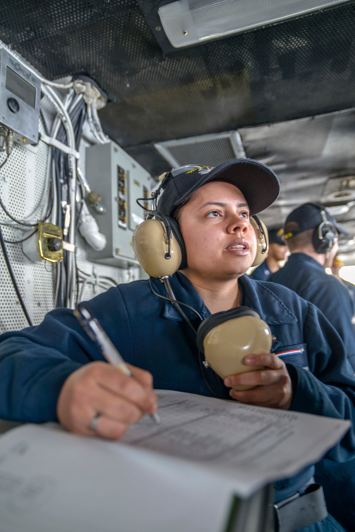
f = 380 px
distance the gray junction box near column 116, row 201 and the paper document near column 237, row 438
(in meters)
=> Roughly 0.973 metres.
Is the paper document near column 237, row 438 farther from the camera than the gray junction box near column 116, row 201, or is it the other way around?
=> It's the gray junction box.
